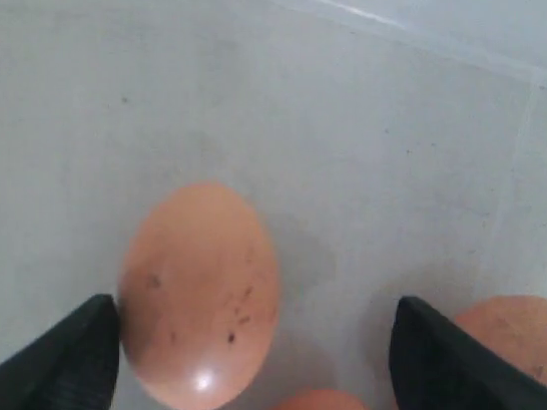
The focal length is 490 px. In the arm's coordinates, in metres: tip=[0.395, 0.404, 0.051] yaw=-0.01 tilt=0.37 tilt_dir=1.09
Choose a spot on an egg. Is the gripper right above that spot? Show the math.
Egg: pixel (197, 295)
Where the gripper would land: (257, 326)
Error right in the picture ≈ -0.015 m
Error up in the picture ≈ 0.008 m
Picture right, in the arm's axes = (cos(yaw), sin(yaw)) = (cos(-0.01), sin(-0.01)) = (1.000, -0.010)
Picture up, in the arm's axes = (-sin(yaw), cos(yaw)) = (0.010, 1.000)
Move = error right * picture right + error up * picture up = -0.015 * (1.000, -0.010) + 0.008 * (0.010, 1.000) = (-0.015, 0.008) m
Target = tip + move = (0.395, 0.404) + (-0.015, 0.008) = (0.380, 0.412) m
Distance to move = sqrt((-0.015)^2 + 0.008^2) = 0.017 m
Lined up (within 0.02 m)? 0.017 < 0.02, so yes
